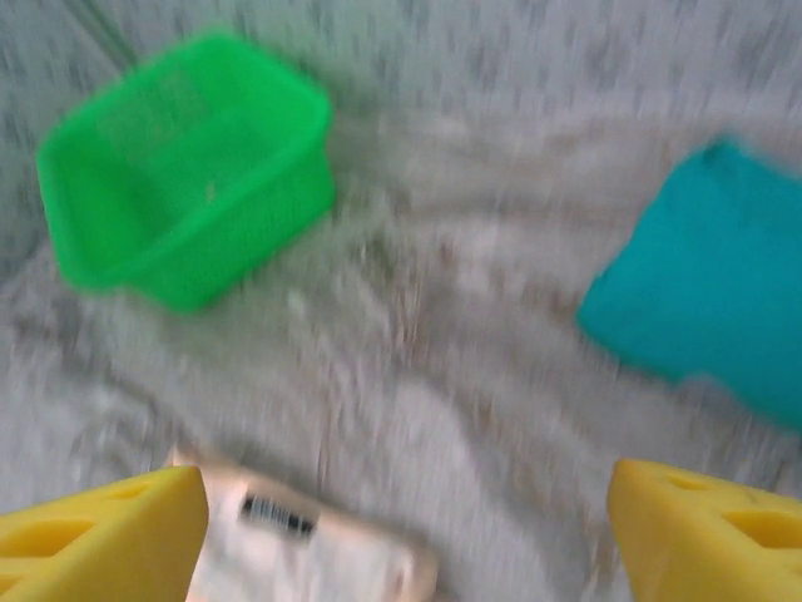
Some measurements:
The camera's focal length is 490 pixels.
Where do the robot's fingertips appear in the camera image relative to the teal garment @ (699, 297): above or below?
below
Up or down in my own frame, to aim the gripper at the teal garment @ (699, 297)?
down
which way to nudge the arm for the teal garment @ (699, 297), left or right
right
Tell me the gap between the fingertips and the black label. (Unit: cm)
23.8 centimeters
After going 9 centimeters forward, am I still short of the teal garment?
yep
